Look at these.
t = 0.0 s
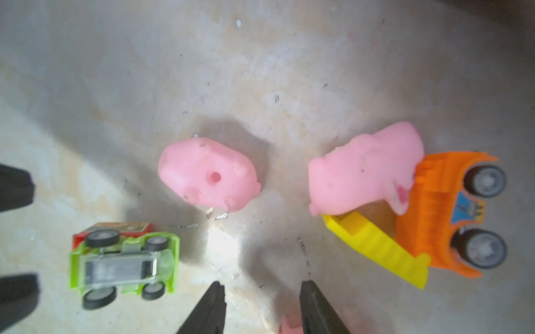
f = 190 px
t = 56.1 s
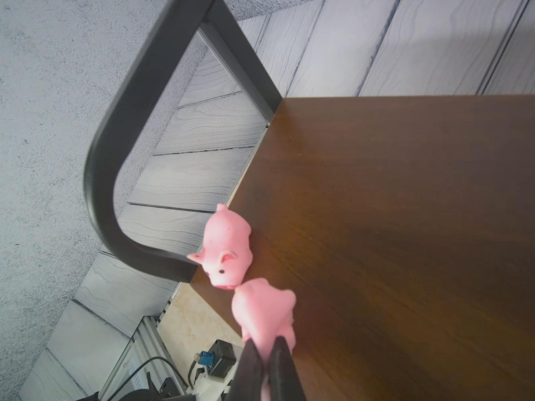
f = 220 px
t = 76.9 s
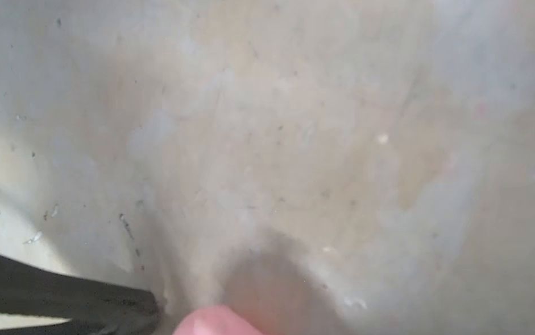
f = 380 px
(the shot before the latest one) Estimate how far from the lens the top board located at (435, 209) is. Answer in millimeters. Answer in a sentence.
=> From where the picture was taken, the top board located at (435, 209) is about 104 millimetres away.
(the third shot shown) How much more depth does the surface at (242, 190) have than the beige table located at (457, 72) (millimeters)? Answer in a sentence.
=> Measured from the camera, the surface at (242, 190) sits behind the beige table located at (457, 72) by 27 millimetres.
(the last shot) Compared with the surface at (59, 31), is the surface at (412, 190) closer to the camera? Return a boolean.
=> true
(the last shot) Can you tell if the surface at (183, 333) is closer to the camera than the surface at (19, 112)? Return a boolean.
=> true
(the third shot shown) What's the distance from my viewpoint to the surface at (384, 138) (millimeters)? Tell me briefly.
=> The depth at the surface at (384, 138) is 79 millimetres.
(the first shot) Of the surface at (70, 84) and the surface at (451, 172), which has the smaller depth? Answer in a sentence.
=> From the camera's viewpoint, the closer of the surface at (70, 84) and the surface at (451, 172) is the surface at (451, 172).
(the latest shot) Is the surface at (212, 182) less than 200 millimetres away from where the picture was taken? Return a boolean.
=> true
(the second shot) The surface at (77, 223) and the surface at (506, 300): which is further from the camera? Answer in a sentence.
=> From the camera's viewpoint, the farther of the surface at (77, 223) and the surface at (506, 300) is the surface at (77, 223).
